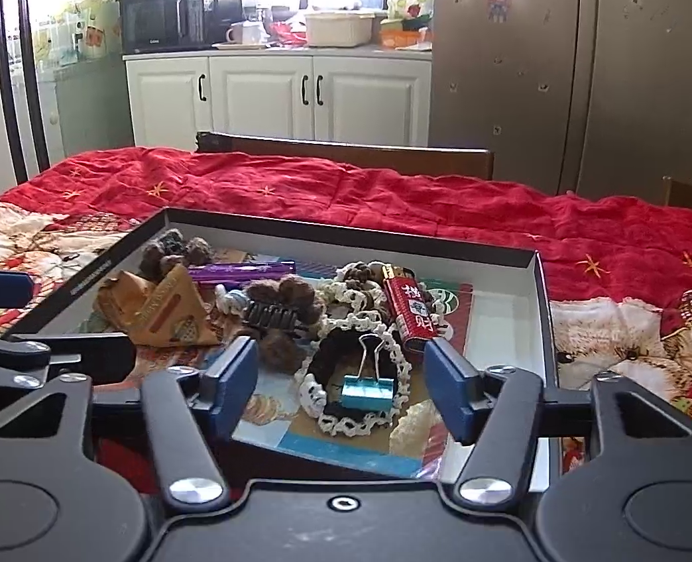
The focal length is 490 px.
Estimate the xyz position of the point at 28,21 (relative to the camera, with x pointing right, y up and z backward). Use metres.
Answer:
(-1.211, 0.942, -1.387)

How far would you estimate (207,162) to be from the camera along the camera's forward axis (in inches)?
24.04

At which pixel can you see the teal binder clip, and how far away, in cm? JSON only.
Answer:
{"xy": [368, 390], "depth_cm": 25.5}

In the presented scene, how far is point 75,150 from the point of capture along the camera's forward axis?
1.952m

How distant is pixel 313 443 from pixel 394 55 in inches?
63.06

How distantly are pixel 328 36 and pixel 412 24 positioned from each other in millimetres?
324

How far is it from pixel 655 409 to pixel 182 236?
40.7cm

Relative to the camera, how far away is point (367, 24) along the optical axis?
5.556 ft

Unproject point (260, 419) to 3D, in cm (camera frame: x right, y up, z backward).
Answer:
(-4.7, -7.7, -26.4)

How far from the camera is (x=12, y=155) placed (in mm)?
1582

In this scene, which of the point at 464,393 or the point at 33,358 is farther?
the point at 33,358

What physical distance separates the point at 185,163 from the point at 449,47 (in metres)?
0.906

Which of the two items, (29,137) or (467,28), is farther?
(29,137)

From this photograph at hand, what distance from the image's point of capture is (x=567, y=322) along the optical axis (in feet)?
1.103

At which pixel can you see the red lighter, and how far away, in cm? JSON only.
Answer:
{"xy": [416, 311], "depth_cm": 30.3}

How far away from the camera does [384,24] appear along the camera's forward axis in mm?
1672

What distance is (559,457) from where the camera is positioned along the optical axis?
19.4 cm

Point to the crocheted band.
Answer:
(346,423)

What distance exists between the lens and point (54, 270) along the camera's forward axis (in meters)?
0.402

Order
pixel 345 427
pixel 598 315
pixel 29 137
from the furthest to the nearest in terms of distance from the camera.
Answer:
pixel 29 137, pixel 598 315, pixel 345 427
